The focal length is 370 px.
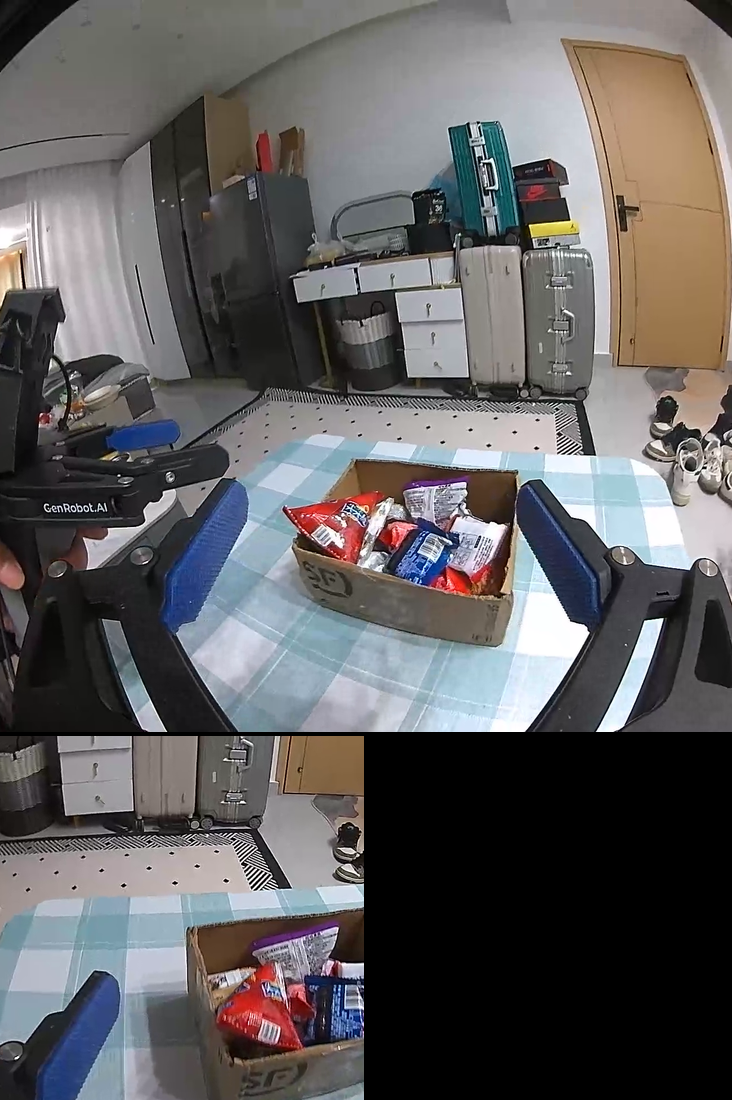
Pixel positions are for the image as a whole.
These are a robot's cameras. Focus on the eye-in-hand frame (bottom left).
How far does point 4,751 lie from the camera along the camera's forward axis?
1.508m

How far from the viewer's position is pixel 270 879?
140.4cm

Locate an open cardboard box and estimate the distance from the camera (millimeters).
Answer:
(295, 1077), 265 millimeters

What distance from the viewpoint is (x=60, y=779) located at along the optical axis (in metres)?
1.700

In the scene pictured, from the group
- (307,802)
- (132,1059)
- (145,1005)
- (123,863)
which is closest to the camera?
(132,1059)

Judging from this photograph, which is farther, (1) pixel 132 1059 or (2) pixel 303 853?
(2) pixel 303 853

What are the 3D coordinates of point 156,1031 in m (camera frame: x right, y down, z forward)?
(-0.031, 0.123, 0.385)

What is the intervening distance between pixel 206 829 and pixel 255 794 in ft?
0.972

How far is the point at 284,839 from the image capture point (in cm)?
168.5

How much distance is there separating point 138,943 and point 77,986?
10.5 cm

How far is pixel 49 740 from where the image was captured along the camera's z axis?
64.03 inches

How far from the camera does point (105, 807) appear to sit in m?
1.686

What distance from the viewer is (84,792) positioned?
1.624 meters

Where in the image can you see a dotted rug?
[52,895]

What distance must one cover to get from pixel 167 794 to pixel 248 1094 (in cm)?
156.2

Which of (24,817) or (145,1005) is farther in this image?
(24,817)

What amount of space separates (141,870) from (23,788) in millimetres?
755

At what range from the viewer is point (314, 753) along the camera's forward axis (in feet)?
6.672

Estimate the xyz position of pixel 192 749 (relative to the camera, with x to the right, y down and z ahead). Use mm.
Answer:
(29, -751, 1520)
